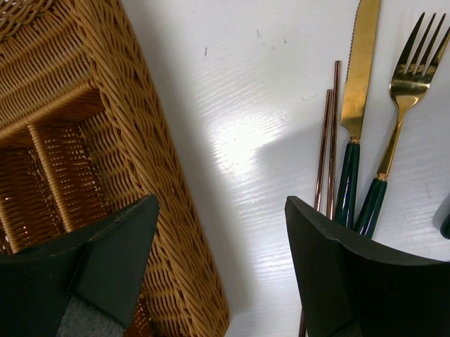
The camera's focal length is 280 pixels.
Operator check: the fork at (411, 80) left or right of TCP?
Right

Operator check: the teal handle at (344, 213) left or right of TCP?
Right

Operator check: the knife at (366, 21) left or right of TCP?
Right

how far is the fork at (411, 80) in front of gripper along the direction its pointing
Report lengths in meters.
About 0.084 meters

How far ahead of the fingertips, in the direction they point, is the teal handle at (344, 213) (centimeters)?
About 2.9 centimeters

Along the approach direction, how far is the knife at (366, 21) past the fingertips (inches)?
About 4.6 inches

